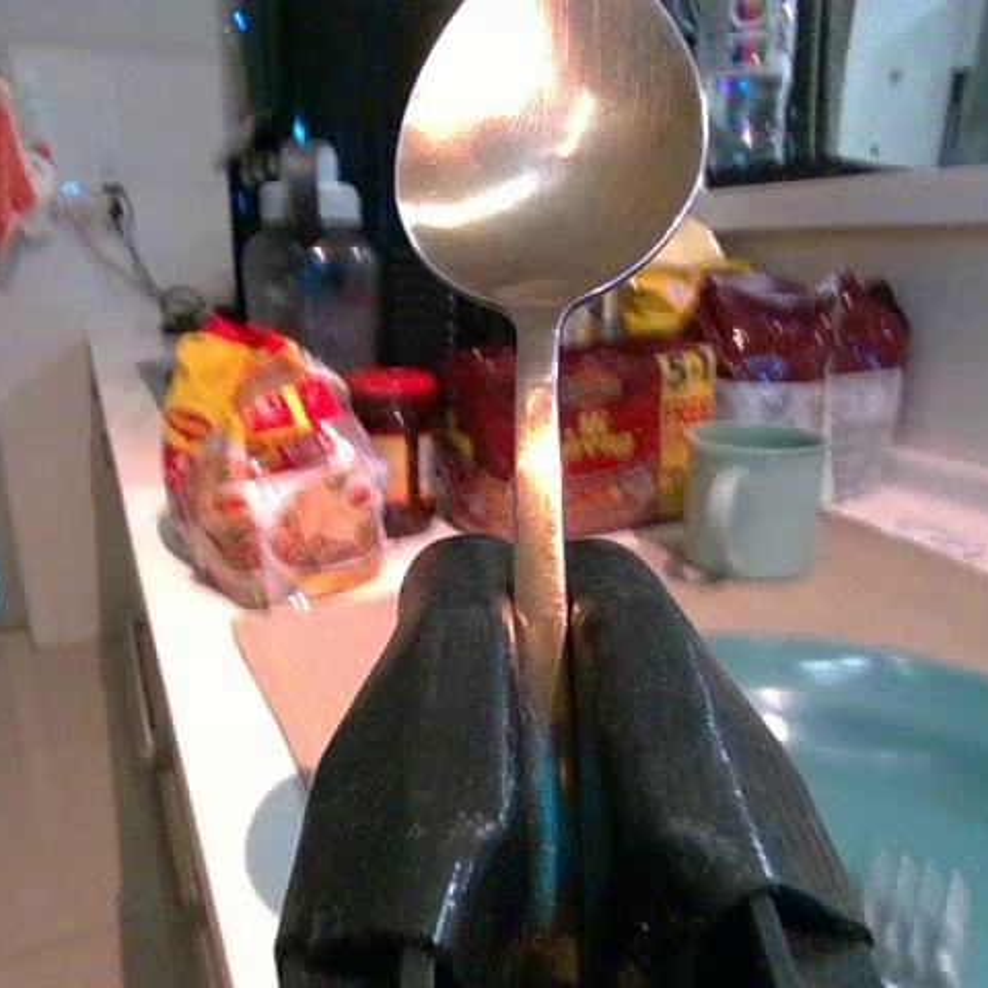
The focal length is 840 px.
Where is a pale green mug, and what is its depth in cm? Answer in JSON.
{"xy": [756, 472], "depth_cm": 45.3}
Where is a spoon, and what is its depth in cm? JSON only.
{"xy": [550, 143], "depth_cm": 13.2}
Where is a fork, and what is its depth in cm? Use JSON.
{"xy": [916, 910], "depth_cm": 22.9}
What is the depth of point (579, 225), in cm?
12.7
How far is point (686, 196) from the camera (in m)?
0.124
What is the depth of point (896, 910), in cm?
22.9
